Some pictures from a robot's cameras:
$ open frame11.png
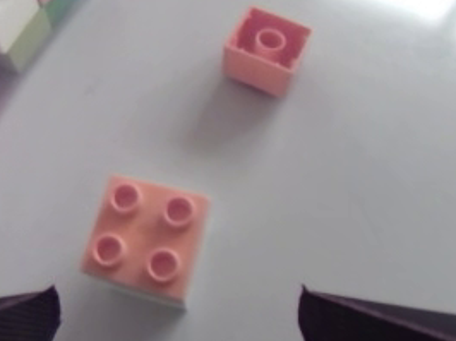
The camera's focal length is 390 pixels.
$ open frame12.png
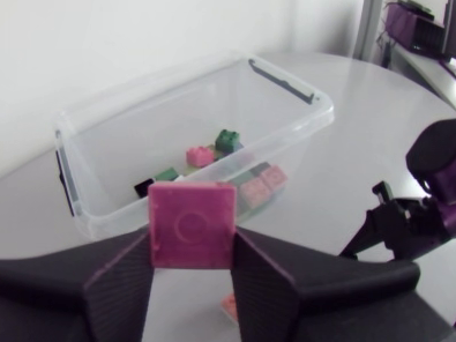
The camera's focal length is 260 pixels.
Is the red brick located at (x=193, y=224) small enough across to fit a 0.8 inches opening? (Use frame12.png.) No.
